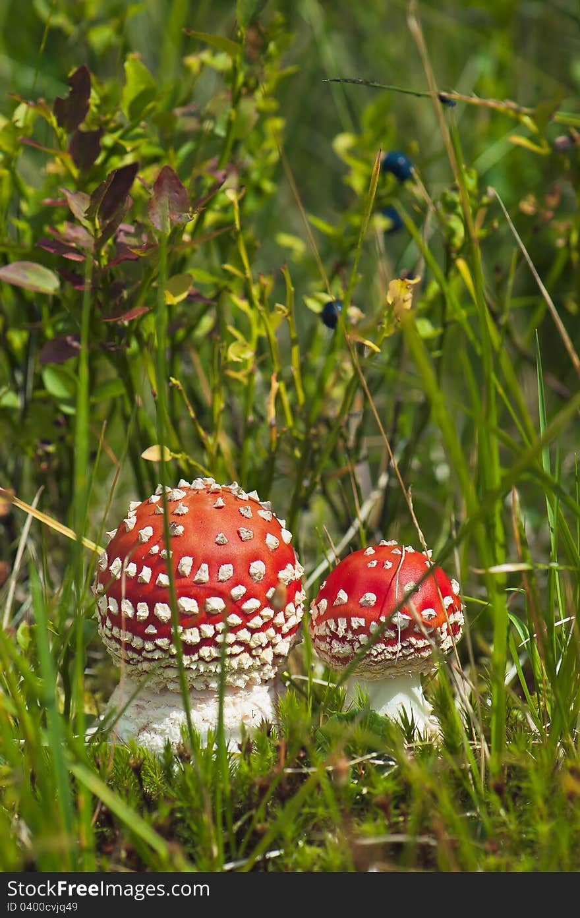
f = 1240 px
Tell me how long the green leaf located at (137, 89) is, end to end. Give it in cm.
2.0 centimeters.

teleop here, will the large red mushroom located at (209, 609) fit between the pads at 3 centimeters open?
No.

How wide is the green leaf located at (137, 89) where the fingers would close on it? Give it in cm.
1.0 centimeters.

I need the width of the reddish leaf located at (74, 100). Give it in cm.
1.0 centimeters.

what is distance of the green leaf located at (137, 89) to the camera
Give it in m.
0.389 meters.

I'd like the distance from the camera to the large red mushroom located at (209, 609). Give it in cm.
34.1 centimeters.

